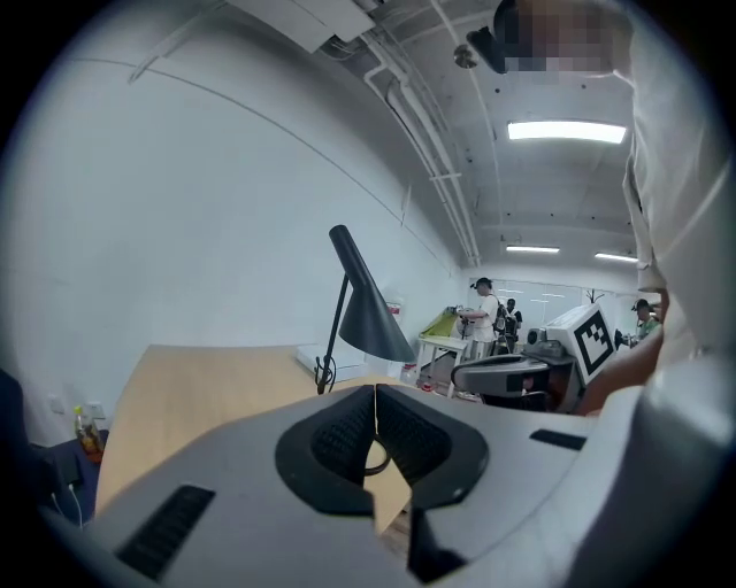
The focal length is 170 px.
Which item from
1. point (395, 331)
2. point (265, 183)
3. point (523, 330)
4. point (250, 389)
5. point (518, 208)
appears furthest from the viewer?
point (523, 330)

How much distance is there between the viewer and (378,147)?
1579mm

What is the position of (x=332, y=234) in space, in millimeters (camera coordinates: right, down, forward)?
(-86, -138, 375)

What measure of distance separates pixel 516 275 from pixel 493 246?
41.28 inches

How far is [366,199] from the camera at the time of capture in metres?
1.507

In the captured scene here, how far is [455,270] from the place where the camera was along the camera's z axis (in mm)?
4325

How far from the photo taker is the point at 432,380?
2.689 meters

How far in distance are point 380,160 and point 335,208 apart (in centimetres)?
95.7

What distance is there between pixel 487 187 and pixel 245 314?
14.036 ft

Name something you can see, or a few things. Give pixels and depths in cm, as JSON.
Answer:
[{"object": "thin stem", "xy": [332, 334], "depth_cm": 36.3}]

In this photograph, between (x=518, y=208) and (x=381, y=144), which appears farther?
(x=518, y=208)

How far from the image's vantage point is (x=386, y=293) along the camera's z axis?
1701mm

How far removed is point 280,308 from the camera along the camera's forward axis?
1.009 meters

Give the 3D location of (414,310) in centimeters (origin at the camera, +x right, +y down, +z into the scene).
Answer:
(64.2, 22.5, 249.5)

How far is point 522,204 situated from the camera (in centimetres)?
279.4

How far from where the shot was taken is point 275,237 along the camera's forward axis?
0.937m

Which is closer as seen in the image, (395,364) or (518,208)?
(395,364)

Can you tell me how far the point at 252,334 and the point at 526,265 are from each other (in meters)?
5.564
